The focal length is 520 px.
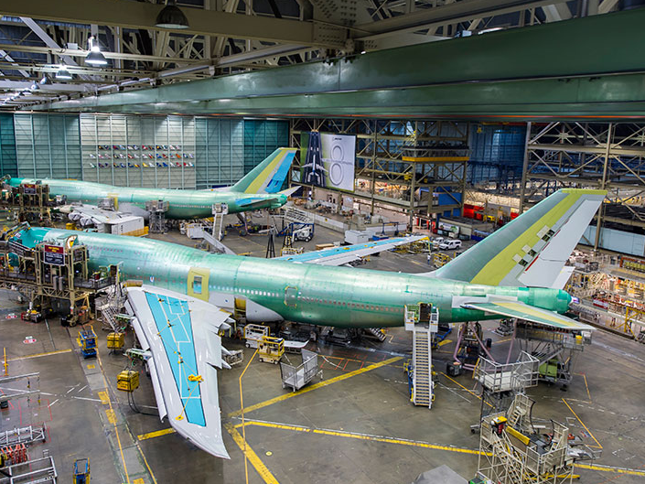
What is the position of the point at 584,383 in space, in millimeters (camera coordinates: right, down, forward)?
(14396, 7821, 28665)

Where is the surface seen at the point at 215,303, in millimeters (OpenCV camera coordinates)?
(-6559, 3761, 31406)

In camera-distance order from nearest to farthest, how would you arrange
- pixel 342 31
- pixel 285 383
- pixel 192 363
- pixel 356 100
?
pixel 342 31 → pixel 356 100 → pixel 192 363 → pixel 285 383

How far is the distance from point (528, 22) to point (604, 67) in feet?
28.5

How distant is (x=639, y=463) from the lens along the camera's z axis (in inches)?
852

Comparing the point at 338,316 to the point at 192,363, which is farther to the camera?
the point at 338,316

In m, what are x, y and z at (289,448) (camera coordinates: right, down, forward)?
(-1.37, 8.57, 21.25)

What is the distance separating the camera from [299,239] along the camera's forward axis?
59.4 meters

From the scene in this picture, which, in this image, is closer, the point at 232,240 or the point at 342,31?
the point at 342,31

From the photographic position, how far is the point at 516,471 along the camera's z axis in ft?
58.0

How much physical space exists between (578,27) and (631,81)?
4.19m

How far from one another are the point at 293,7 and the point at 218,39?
4.78 meters

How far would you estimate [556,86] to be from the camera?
41.1 feet

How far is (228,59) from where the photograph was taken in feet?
54.1

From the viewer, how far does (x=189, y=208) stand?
198ft

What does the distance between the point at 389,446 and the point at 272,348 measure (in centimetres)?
1013

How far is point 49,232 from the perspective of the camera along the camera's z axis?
120 ft

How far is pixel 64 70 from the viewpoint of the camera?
22977mm

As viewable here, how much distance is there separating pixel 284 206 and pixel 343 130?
50.4 ft

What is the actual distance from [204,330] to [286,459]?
325 inches

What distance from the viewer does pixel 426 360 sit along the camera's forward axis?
26.5 metres

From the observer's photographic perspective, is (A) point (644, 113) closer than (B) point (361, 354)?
Yes

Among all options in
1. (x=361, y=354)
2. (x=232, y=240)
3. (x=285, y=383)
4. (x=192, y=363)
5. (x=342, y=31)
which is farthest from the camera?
(x=232, y=240)
